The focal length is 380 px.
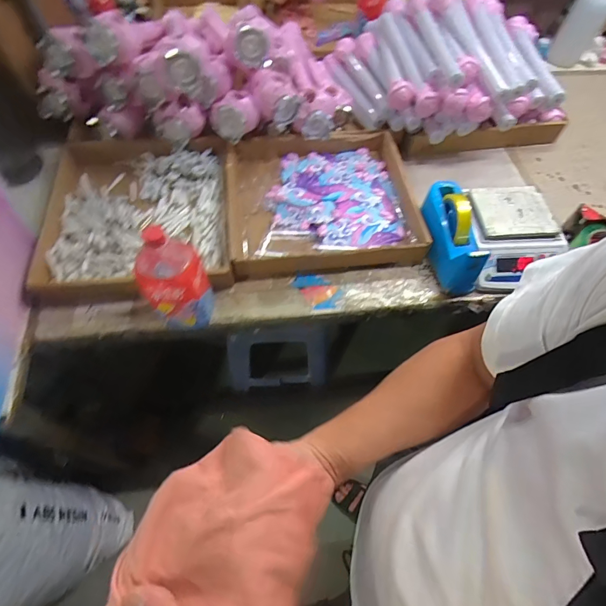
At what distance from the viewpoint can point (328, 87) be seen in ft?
3.08

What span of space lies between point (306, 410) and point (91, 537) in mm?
699

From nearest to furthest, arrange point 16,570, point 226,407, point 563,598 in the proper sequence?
point 563,598 < point 16,570 < point 226,407

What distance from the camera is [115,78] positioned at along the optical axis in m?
0.80

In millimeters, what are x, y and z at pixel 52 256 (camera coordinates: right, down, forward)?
(-466, -86, 713)

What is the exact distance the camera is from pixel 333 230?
76.9 cm

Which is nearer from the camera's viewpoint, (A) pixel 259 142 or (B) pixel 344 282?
(B) pixel 344 282

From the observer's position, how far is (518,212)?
2.463ft

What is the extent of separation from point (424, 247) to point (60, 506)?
3.271ft

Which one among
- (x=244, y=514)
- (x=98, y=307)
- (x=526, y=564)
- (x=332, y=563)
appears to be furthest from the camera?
(x=332, y=563)

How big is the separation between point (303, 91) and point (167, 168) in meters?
0.35

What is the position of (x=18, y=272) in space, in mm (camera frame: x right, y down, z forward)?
(-502, -54, 675)

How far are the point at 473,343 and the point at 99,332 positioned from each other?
23.59 inches

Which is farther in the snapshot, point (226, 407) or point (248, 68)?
point (226, 407)

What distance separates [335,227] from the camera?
77.3 cm

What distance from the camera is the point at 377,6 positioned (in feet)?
3.45

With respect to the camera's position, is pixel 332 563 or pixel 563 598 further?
pixel 332 563

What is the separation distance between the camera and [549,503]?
0.21 metres

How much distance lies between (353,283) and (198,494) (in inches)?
20.31

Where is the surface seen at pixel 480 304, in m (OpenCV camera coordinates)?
(0.341, 0.003, 0.736)

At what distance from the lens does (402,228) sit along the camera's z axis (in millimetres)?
795

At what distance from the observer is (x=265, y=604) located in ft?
0.84

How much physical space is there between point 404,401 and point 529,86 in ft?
2.55
